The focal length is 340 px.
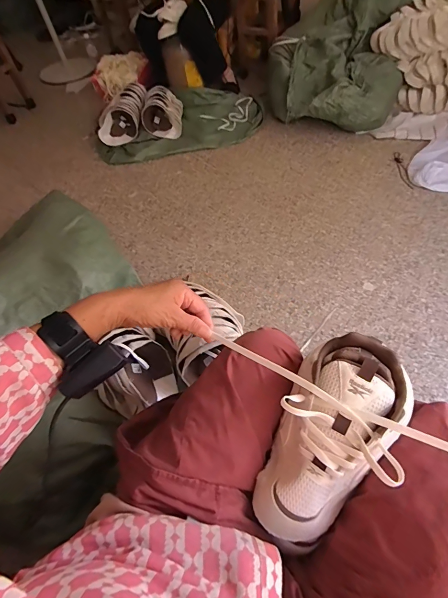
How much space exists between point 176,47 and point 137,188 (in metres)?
0.783

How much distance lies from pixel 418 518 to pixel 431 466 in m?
0.052

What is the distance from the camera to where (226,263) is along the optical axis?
114.1 centimetres

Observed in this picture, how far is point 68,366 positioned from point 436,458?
1.311 ft

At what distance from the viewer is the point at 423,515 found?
321 millimetres

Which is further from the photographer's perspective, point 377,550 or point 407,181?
point 407,181

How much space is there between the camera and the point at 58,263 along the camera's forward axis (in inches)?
35.45

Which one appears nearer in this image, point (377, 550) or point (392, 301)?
point (377, 550)

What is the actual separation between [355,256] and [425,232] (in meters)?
0.270

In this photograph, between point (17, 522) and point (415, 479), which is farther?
point (17, 522)

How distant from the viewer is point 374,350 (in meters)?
0.387

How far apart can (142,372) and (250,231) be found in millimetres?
636

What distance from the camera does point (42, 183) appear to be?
1.431m

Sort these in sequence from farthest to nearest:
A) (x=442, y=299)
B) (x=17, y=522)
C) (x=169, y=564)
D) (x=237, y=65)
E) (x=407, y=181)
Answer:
(x=237, y=65)
(x=407, y=181)
(x=442, y=299)
(x=17, y=522)
(x=169, y=564)

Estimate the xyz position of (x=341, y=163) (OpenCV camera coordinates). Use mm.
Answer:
(504, -578, 1419)

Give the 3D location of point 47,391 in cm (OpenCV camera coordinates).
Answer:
(-18.9, 9.9, 37.1)

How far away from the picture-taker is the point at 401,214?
3.886ft

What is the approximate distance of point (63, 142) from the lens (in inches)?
65.03

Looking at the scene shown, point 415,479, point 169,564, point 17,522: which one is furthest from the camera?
point 17,522

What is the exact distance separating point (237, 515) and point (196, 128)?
5.486 feet

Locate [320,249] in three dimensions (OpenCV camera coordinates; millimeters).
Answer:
(327, -168, 1127)

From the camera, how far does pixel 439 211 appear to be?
1.177 meters

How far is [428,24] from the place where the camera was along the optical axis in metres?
1.331
